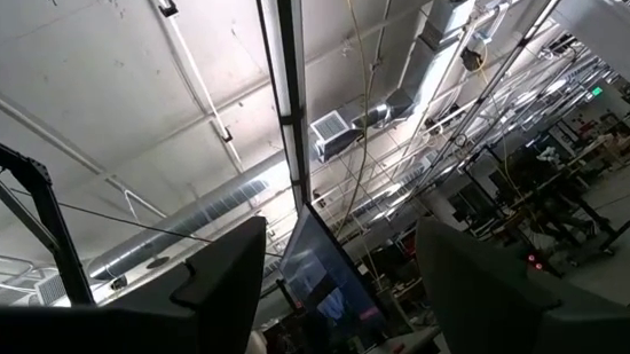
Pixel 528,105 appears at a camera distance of 571.5 cm.
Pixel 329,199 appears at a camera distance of 558.6 cm.
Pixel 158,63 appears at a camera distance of 248.0 cm.
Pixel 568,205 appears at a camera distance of 514.6 cm.
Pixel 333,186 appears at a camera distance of 548.6 cm.
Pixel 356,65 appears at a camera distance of 384.5 cm.
